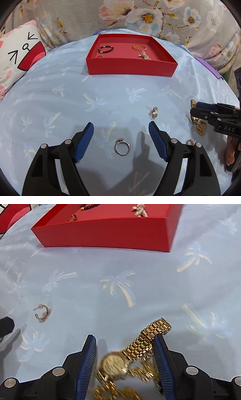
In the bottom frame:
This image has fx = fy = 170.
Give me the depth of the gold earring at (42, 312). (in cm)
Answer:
18.0 cm
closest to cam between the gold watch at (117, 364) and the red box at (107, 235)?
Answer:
the gold watch
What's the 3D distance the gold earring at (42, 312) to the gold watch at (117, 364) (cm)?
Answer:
11.2 cm
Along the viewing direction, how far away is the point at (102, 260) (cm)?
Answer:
21.2 cm
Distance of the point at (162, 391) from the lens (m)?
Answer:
0.104 m
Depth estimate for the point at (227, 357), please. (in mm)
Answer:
104 mm
